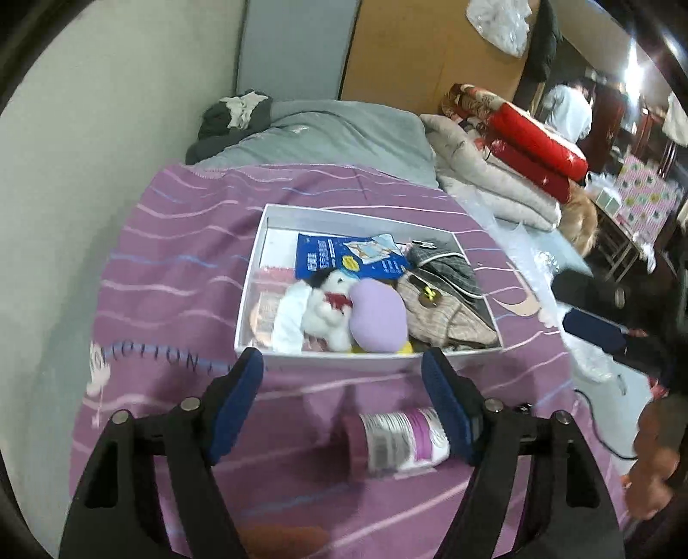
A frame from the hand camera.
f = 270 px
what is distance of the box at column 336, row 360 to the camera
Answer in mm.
It's 204 millimetres away.
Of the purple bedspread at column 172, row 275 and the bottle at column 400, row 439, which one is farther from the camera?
Farther: the purple bedspread
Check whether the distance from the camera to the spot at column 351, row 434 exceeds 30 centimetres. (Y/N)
N
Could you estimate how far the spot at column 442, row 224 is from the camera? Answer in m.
0.399 metres from the camera.
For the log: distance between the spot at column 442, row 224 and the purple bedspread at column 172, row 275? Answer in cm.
I get 38.3 centimetres.
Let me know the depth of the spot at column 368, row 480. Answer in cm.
About 16.1 centimetres.
